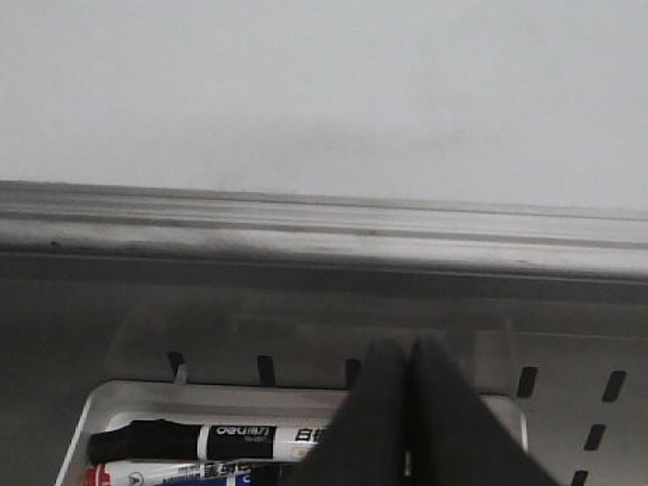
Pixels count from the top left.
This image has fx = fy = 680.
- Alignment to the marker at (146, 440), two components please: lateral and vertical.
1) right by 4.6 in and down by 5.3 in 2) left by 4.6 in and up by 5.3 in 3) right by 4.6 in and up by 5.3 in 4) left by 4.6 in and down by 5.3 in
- 4) left by 4.6 in and down by 5.3 in
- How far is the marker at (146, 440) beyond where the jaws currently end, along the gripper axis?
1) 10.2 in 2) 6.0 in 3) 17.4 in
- 2) 6.0 in
